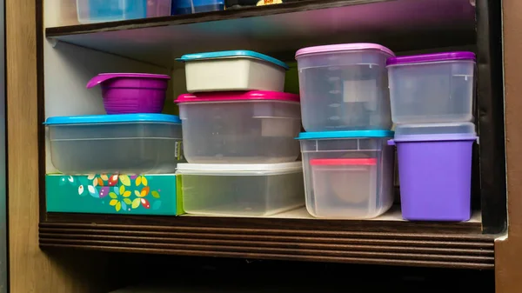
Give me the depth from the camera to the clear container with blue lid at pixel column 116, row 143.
roughly 148 cm
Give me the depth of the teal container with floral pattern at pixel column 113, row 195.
roughly 146 cm
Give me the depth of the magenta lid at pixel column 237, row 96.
roughly 140 cm
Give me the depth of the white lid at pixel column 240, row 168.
roughly 141 cm
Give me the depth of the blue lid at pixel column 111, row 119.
roughly 146 cm
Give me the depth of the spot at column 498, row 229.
roughly 125 cm
